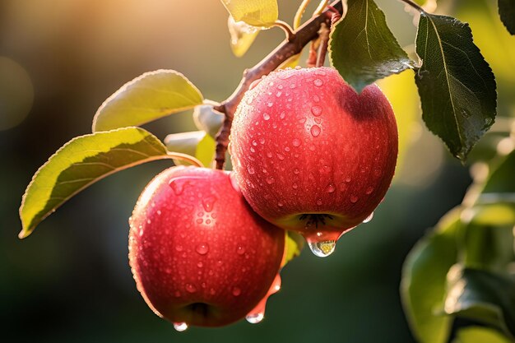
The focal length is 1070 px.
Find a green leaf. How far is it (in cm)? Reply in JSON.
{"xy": [85, 169], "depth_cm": 48.1}
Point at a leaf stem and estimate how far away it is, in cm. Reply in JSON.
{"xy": [185, 158], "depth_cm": 51.7}
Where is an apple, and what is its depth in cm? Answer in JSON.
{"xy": [313, 153], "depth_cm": 42.4}
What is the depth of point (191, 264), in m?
0.464
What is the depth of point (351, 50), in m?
0.402
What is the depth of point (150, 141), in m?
0.482
